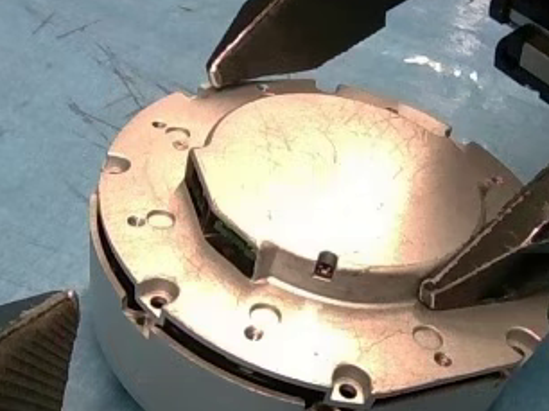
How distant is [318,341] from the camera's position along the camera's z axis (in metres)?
0.112

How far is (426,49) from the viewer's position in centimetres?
29.0

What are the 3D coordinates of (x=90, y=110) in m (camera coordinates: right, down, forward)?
(-0.056, -0.029, 0.215)

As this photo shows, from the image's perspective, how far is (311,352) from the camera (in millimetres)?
110

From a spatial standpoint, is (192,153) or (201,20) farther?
(201,20)

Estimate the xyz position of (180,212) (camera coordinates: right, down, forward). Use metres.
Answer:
(-0.017, 0.002, 0.130)

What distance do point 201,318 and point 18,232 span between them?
0.250ft

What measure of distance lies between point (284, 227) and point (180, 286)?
21 millimetres

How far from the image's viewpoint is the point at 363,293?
11.9 cm

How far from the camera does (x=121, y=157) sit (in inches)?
5.48

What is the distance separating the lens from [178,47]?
0.843 ft

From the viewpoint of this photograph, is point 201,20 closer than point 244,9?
No

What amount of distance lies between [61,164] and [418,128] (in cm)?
9.6

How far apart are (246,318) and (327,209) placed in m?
0.027

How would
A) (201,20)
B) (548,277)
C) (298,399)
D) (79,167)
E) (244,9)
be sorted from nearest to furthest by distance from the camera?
(298,399) → (548,277) → (244,9) → (79,167) → (201,20)

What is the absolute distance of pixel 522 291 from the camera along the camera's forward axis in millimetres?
127

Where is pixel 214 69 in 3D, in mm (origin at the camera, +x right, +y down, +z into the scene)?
(-13, -30, 156)

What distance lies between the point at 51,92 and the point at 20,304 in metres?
0.142

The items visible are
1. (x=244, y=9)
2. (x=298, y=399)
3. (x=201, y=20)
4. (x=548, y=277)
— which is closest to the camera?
(x=298, y=399)

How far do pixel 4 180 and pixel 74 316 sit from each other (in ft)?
0.312

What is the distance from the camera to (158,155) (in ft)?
0.464

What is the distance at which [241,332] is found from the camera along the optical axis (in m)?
0.111

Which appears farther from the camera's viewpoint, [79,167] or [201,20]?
[201,20]
